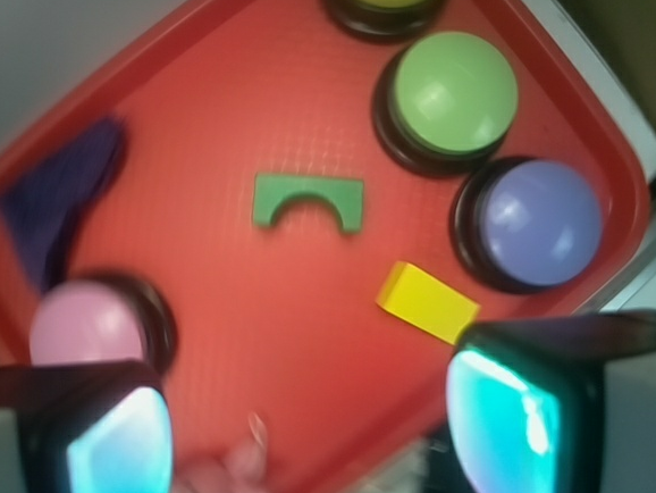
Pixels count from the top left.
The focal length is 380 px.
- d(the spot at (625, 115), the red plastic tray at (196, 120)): 29.7 cm
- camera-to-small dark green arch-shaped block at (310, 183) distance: 20.8 cm
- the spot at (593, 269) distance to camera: 23.6 cm
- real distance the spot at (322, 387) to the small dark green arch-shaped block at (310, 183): 12.9 cm
